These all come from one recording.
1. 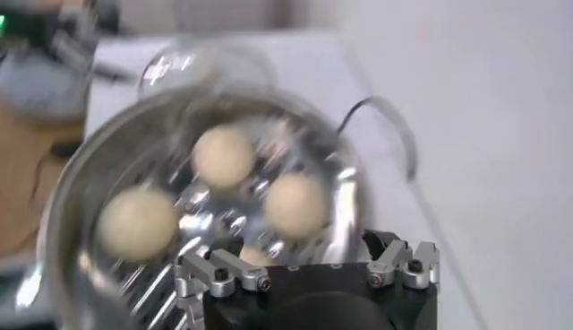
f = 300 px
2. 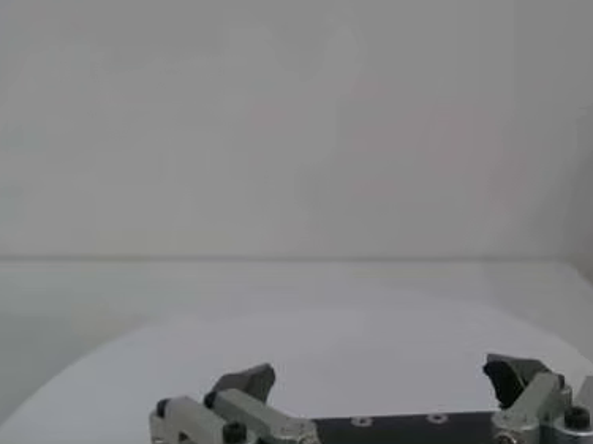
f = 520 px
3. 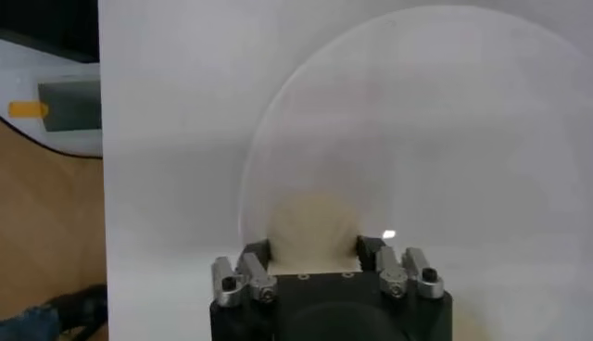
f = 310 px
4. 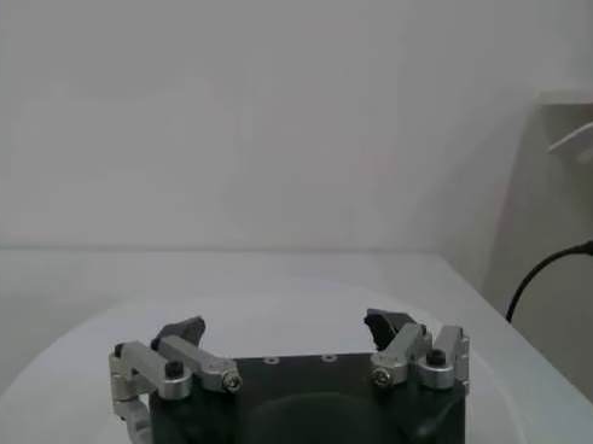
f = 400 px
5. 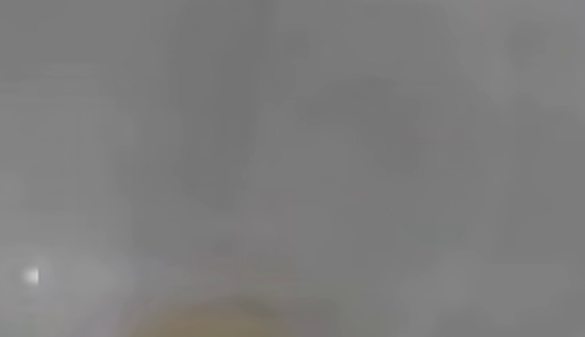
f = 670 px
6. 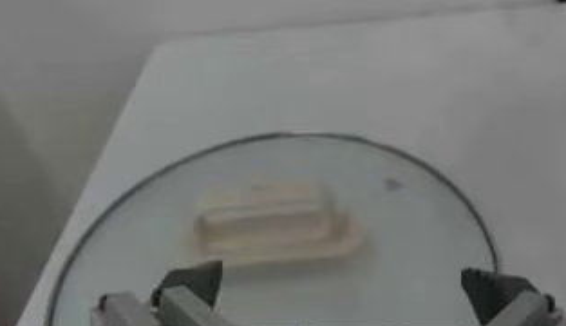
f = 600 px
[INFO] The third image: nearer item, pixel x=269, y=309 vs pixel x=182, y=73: Pixel x=269, y=309
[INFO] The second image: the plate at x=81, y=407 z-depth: 29.0 cm
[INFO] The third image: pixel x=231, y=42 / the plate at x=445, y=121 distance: 18.5 cm
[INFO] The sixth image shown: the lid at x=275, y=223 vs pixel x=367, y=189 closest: The lid at x=275, y=223
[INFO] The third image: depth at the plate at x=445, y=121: 24.3 cm
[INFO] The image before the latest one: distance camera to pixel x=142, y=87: 23.3 cm
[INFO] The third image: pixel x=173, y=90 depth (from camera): 25.1 cm
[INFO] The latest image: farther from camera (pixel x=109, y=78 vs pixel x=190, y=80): Pixel x=109, y=78
